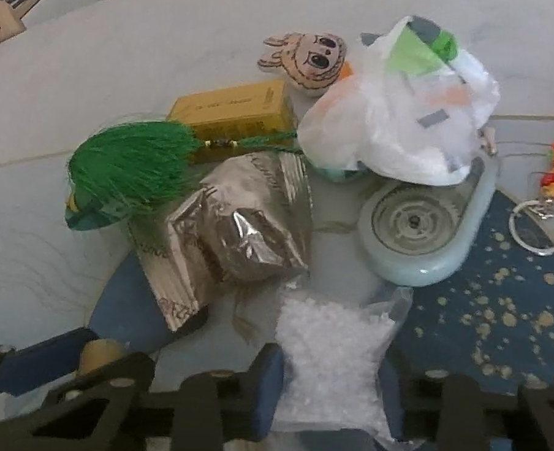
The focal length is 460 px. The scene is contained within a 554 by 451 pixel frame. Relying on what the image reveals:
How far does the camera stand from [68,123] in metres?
0.364

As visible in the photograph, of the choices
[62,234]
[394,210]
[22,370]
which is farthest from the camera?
[62,234]

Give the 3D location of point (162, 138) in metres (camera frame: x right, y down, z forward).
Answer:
(-0.059, -0.044, 0.226)

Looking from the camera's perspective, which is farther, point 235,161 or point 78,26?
point 78,26

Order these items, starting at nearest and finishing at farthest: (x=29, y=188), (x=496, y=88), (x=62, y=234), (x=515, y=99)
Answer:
(x=496, y=88), (x=515, y=99), (x=62, y=234), (x=29, y=188)

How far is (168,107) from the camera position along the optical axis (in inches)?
12.92

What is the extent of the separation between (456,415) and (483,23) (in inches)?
12.49

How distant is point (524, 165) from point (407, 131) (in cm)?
9.0

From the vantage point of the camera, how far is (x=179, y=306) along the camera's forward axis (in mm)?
182

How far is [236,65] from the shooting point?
33.7cm

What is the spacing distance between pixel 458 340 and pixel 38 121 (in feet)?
1.318

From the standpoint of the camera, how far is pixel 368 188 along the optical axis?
0.230 metres

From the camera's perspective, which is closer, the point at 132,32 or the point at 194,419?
the point at 194,419

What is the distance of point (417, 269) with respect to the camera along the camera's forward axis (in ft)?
0.594

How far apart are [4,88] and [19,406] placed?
43.1 centimetres

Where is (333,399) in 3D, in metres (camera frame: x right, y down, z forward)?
(0.017, 0.053, 0.133)

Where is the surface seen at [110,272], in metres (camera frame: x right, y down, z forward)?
(-0.095, 0.026, 0.246)

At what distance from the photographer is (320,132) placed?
0.180 meters

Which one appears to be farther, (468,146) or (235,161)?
(235,161)

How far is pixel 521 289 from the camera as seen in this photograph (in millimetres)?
175

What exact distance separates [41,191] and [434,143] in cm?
28.3

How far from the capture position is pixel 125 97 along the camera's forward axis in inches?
14.06

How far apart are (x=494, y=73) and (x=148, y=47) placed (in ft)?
1.011
